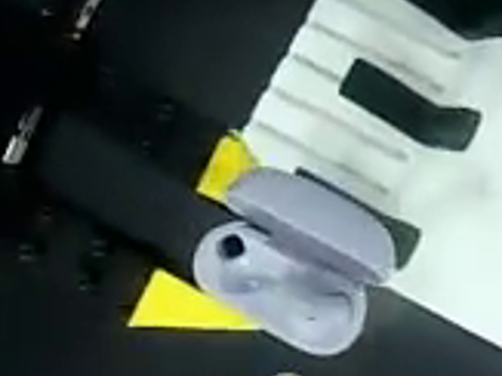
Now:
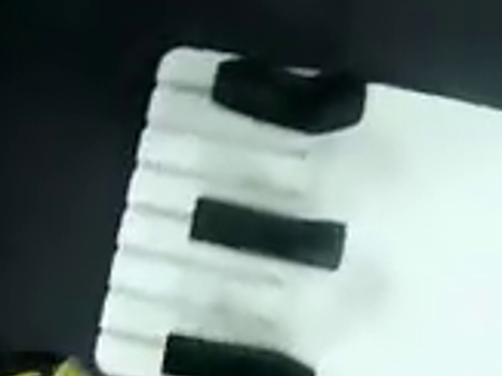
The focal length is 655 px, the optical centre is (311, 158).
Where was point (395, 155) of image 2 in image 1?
out of view
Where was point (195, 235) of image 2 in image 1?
[343, 93]
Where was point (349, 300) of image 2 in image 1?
[460, 192]
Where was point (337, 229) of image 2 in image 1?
[472, 116]
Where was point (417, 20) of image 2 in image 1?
out of view
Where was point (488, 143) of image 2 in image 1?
out of view
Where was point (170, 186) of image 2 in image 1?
[331, 48]
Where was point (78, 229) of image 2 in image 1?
[236, 63]
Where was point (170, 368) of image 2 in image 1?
hidden
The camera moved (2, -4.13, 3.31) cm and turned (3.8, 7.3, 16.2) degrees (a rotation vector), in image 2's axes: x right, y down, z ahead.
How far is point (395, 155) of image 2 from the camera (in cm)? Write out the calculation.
In image 1: out of view, so can't triangulate
Depth ≈ 29.8 cm
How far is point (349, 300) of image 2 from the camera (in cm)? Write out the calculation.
In image 1: (460, 192)
Lens distortion: small
With the camera's turn undone = (460, 192) rotated by (-3.8, -7.3, -16.2) degrees = (385, 203)
Parallax in y = 203 - 300 = -97 px
Pixels from centre = 203 - 158 = 45 px
Depth = (focal length × move down - pixels from centre × move ahead) / parallax = (655 × (-4.13) - 45 × 3.31) / (-97) = (-2705.15 - 148.95) / (-97) = -2854.1 / (-97) = 29.4 cm
